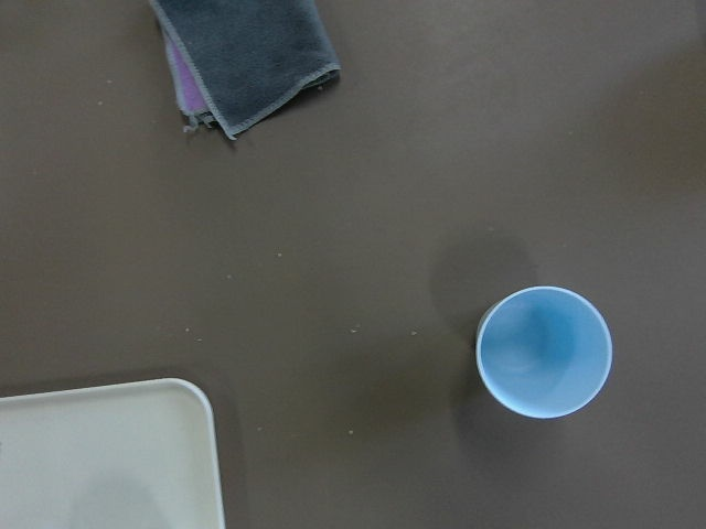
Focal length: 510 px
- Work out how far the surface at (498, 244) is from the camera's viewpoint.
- 0.385 metres, roughly.
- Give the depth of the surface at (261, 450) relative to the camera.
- About 0.399 metres.
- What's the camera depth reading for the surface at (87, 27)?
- The depth is 0.431 metres.
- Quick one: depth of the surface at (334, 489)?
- It's about 0.391 metres away.
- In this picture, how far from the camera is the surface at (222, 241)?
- The camera is 0.410 metres from the surface at (222, 241).
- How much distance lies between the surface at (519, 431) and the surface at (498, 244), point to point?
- My estimate is 0.140 metres.
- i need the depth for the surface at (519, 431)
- It's roughly 0.378 metres from the lens.
